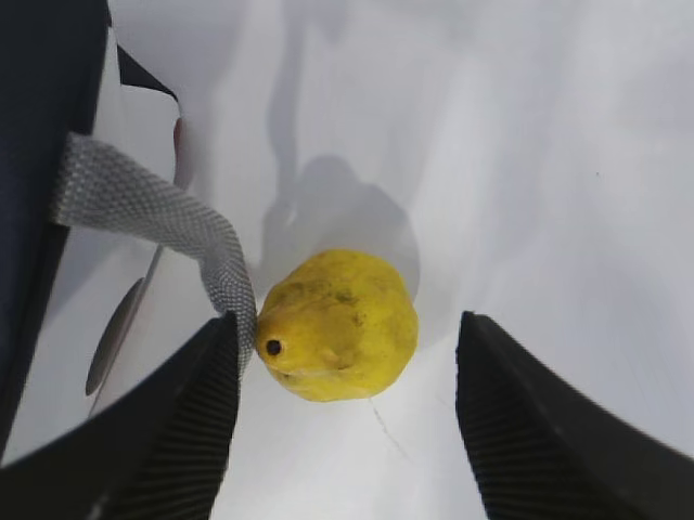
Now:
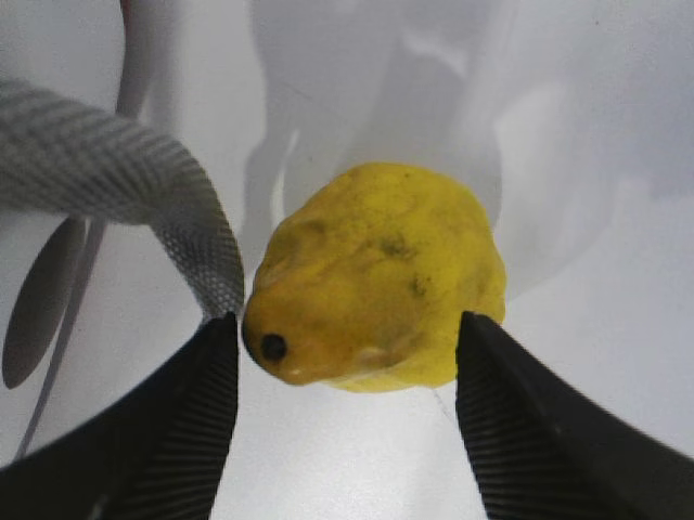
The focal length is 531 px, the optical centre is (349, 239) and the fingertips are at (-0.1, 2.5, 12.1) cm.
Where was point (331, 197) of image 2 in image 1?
[306, 269]
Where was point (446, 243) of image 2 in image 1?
[375, 295]
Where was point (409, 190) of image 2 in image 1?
[354, 265]
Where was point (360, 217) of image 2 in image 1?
[324, 280]
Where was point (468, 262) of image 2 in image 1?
[390, 308]
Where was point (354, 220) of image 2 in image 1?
[320, 281]
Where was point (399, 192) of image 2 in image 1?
[348, 266]
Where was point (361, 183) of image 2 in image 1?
[325, 261]
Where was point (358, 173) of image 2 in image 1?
[323, 256]
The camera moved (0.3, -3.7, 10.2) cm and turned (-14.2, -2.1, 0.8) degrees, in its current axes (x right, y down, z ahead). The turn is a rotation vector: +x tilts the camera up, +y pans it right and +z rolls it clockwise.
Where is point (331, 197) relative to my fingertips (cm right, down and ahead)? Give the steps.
In image 1: (306, 269)
Lens distortion: small
Without the rotation = (306, 269) rotated by (14.2, 2.1, -0.8) degrees = (325, 137)
Parallax in y = 137 - 197 = -60 px
Pixels from centre = 137 - 239 = -102 px
Depth = (focal length * move down - pixels from centre * move ahead) / parallax = (531 * (-3.7) - (-102) * 10.2) / (-60) = (-1964.7 - (-1040.4)) / (-60) = -924.3 / (-60) = 15.4 cm
Right of the camera = (x - centre x) * depth / focal length = (331 - 349) * 15.4 / 531 = -0.5 cm
Down from the camera = (y - centre y) * depth / focal length = (197 - 239) * 15.4 / 531 = -1.2 cm
From the fingertips = (right, down, depth) - fingertips = (-0.5, -1.2, 15.4) - (-0.1, 2.5, 12.1) = (-0.4, -3.7, 3.3) cm
Between the fingers? no
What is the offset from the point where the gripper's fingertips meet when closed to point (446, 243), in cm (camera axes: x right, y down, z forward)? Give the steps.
In image 1: (375, 295)
Lens distortion: small
Without the rotation = (375, 295) rotated by (14.2, 2.1, -0.8) degrees = (395, 162)
Parallax in y = 162 - 243 = -81 px
Pixels from centre = 162 - 239 = -77 px
Depth = (focal length * move down - pixels from centre * move ahead) / parallax = (531 * (-3.7) - (-77) * 10.2) / (-81) = (-1964.7 - (-785.4)) / (-81) = -1179.3 / (-81) = 14.6 cm
Right of the camera = (x - centre x) * depth / focal length = (446 - 349) * 14.6 / 531 = 2.7 cm
Down from the camera = (y - centre y) * depth / focal length = (243 - 239) * 14.6 / 531 = 0.1 cm
From the fingertips = (right, down, depth) - fingertips = (2.7, 0.1, 14.6) - (-0.1, 2.5, 12.1) = (2.8, -2.4, 2.5) cm
Between the fingers? no
